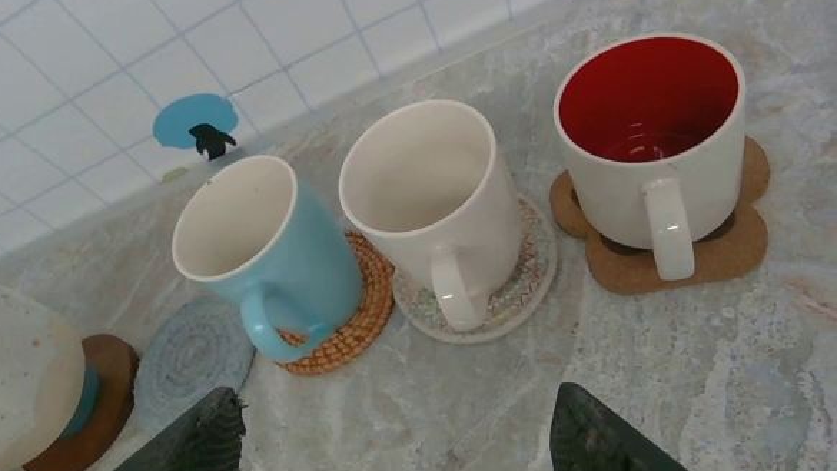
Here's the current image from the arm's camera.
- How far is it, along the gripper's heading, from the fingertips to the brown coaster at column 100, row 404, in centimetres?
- Approx. 23.5 cm
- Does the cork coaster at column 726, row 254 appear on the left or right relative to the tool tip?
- Right
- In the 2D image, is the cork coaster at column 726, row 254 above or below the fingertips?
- Above
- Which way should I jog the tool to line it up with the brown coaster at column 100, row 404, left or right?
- Left
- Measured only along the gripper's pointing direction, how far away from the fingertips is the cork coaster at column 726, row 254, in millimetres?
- Approx. 179 mm
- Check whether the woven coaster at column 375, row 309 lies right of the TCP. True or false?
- False
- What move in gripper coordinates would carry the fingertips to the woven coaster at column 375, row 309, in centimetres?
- 1.1 cm left, 14.2 cm down and 22.7 cm forward
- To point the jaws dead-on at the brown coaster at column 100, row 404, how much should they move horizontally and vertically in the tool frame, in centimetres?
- 21.6 cm left and 23.6 cm down
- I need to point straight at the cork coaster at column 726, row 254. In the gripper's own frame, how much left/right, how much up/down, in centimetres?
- 17.1 cm right and 7.2 cm down
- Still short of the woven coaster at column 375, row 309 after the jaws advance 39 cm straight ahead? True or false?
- False
